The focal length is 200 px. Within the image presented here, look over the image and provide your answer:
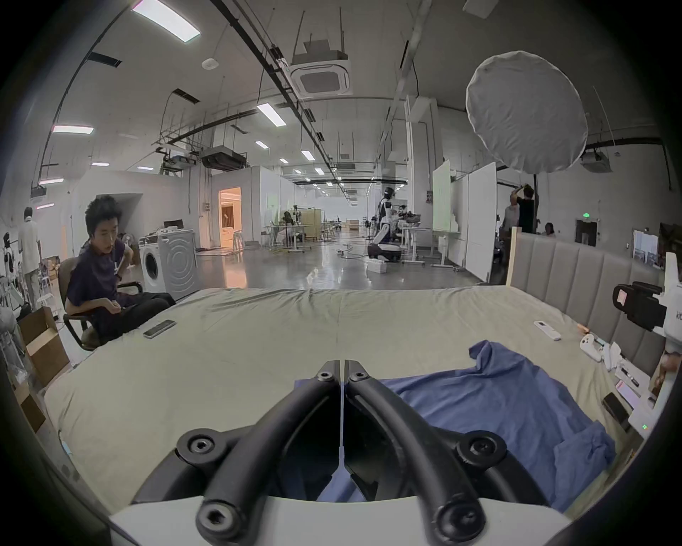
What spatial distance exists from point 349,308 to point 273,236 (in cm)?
620.3

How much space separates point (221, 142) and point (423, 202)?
7014mm

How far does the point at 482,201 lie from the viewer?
2.48 meters

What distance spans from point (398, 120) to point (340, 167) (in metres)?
2.84

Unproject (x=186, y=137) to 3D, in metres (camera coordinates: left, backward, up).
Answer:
(4.564, -3.886, 4.045)

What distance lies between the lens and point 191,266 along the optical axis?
2.17 m

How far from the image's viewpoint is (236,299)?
0.91 meters

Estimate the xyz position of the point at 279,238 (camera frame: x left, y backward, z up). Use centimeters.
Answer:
(206.7, -654.3, 119.8)

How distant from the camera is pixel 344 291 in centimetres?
104.0

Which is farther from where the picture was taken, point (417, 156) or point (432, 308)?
point (417, 156)

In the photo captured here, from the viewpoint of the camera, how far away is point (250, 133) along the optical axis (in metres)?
5.71

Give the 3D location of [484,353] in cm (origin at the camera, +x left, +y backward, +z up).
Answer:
(-37.9, -42.2, -21.1)

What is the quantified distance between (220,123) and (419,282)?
19.388 feet

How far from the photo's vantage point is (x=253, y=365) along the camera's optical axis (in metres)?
0.47

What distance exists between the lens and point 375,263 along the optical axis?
3323 millimetres

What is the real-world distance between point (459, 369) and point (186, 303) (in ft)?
3.86

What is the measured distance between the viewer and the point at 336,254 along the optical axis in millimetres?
5028

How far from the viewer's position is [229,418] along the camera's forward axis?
0.29 m

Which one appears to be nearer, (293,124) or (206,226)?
(293,124)

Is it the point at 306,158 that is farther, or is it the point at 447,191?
the point at 306,158

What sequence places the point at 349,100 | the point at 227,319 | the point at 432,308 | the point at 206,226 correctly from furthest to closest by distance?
the point at 206,226
the point at 349,100
the point at 432,308
the point at 227,319

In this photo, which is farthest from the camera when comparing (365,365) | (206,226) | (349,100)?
(206,226)

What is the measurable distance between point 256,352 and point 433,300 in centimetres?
77.7
